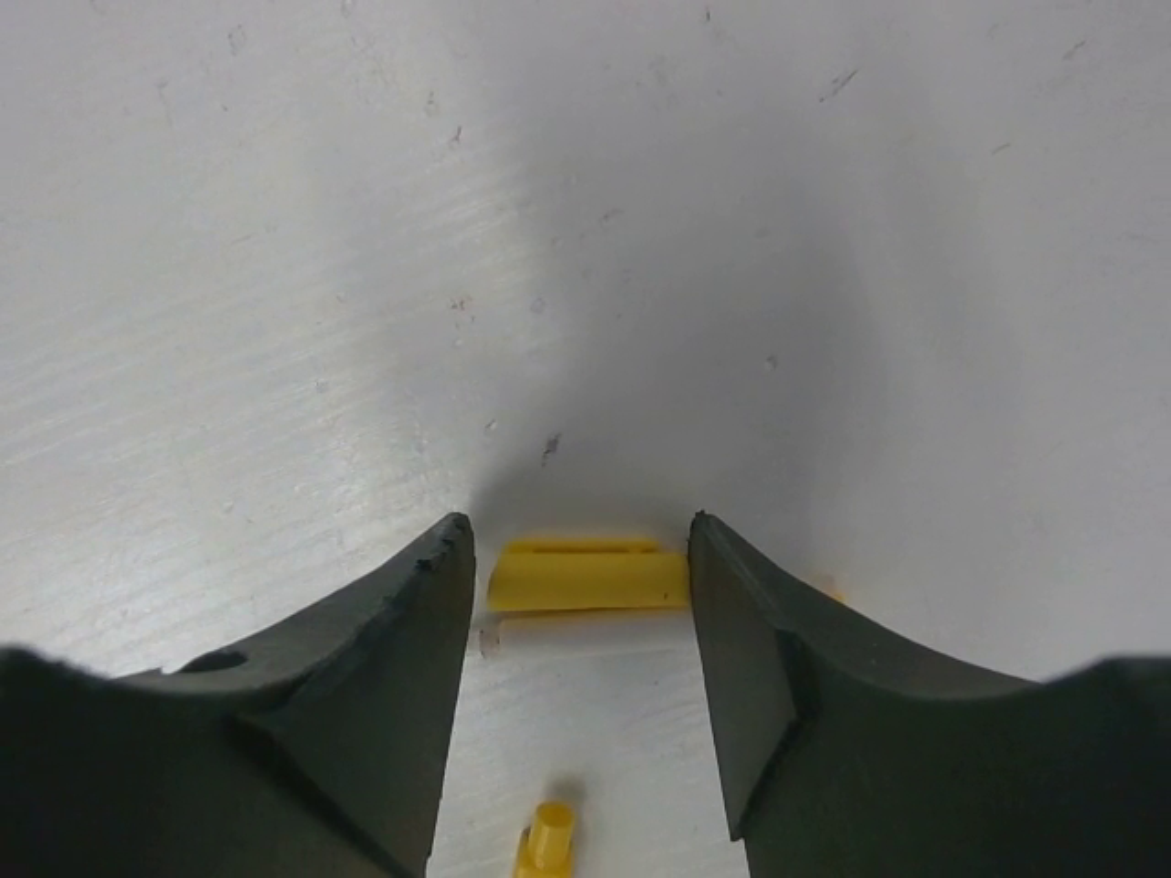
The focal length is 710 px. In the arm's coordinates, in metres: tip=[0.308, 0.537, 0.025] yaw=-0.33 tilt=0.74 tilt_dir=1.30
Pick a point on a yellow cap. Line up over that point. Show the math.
Yellow cap: at (546, 851)
Where the gripper would land: (581, 527)
Error right in the image ≈ -0.007 m
Error up in the image ≈ -0.072 m
Image right, in the arm's axes = (cos(yaw), sin(yaw)) = (cos(-0.33), sin(-0.33)) = (0.946, -0.324)
Image up, in the arm's axes = (-sin(yaw), cos(yaw)) = (0.324, 0.946)
Move = error right · image right + error up · image up = -0.007 · (0.946, -0.324) + (-0.072) · (0.324, 0.946) = (-0.030, -0.066) m
Target = tip + move = (0.308, 0.537) + (-0.030, -0.066) = (0.278, 0.471) m
Distance to move = √((-0.030)² + (-0.066)²) = 0.072 m
Lined up to begin with (within 0.02 m)? 0.072 ≥ 0.02, so no
